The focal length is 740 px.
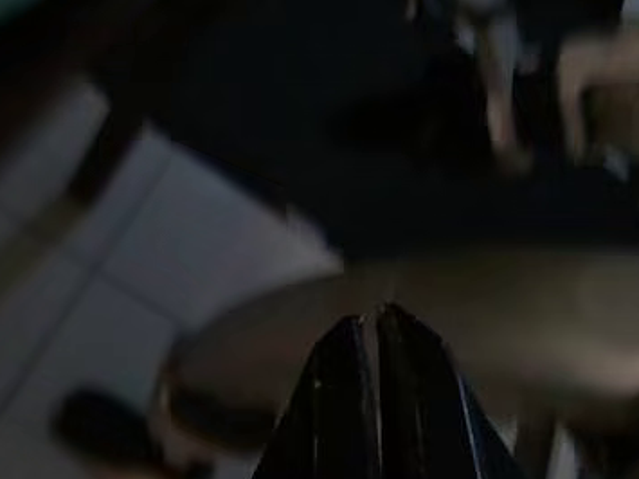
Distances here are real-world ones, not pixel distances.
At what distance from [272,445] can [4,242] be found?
0.857 metres

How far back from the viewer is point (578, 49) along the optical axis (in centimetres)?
36.7

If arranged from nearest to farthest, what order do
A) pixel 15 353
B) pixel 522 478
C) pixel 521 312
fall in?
pixel 522 478 < pixel 521 312 < pixel 15 353

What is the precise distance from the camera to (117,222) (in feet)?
3.204

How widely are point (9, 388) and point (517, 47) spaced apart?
0.692 m

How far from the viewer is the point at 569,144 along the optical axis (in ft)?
1.254

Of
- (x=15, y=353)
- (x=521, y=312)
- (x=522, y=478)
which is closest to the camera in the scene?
(x=522, y=478)

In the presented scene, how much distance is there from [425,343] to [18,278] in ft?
2.812

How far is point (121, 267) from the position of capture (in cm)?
95.7

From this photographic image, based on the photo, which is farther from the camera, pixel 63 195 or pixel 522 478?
pixel 63 195

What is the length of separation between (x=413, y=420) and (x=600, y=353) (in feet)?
0.938

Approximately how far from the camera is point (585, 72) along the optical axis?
367 millimetres

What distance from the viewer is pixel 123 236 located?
3.198 ft

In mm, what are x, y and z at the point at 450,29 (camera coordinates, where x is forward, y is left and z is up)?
(356, -65, 103)

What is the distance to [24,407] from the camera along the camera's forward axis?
2.666 feet

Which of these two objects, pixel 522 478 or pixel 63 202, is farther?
pixel 63 202

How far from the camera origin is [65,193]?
3.017ft

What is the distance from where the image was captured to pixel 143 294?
959mm

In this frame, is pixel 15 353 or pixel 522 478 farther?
pixel 15 353

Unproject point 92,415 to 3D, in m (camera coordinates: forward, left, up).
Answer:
(0.836, 0.263, -0.204)

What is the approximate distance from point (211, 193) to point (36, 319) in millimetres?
307

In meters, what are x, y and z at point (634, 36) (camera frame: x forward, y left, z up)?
(0.366, -0.159, 0.102)

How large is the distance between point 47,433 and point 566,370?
2.130 ft
